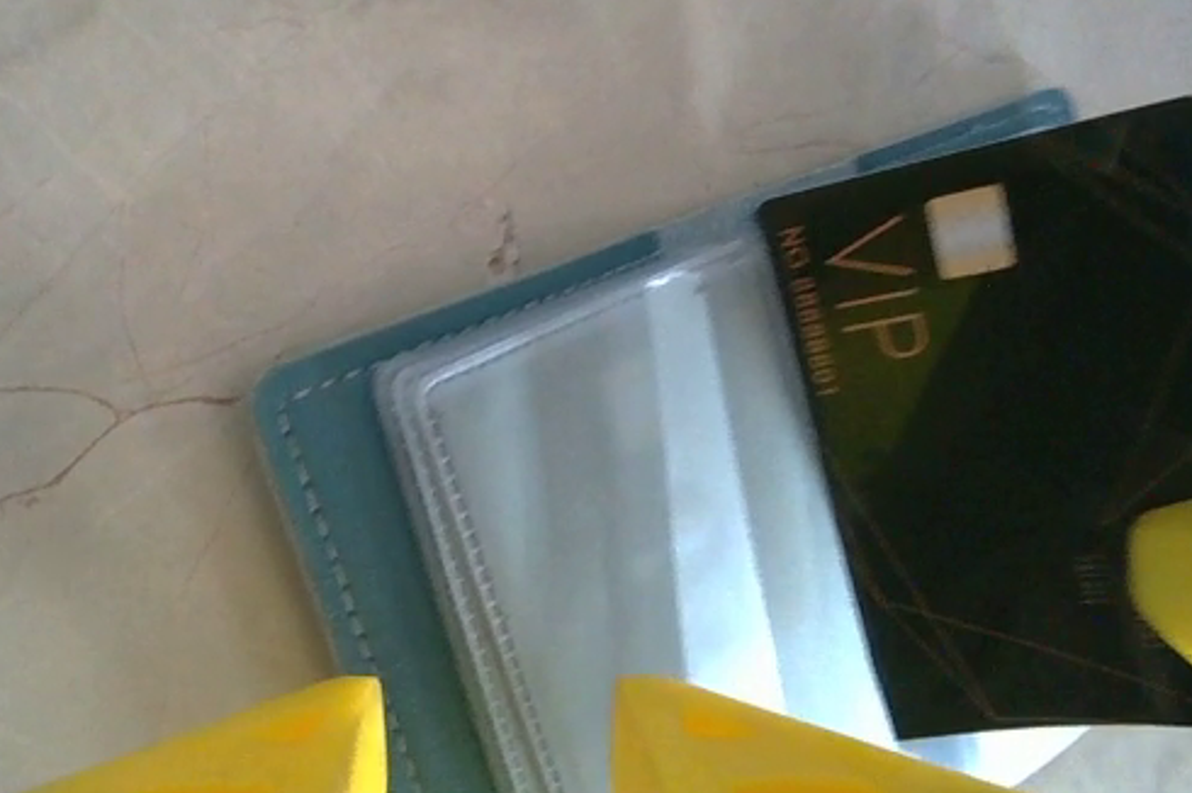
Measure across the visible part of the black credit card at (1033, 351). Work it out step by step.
Real size ≈ 7.8 cm
Edge pixels: (983, 149), (1125, 720)
Size in pixels = √((1125 − 983)² + (720 − 149)²) = 588 px
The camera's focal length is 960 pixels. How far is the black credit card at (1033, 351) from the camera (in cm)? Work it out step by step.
Depth = focal length × real size ÷ size in pixels = 960 × 7.8 ÷ 588 = 12.7 cm
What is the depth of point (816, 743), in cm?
7.4
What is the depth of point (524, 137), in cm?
12.2
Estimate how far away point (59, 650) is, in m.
0.095
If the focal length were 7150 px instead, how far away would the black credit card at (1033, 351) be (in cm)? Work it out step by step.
Depth = focal length × real size ÷ size in pixels = 7150 × 7.8 ÷ 588 = 94.8 cm
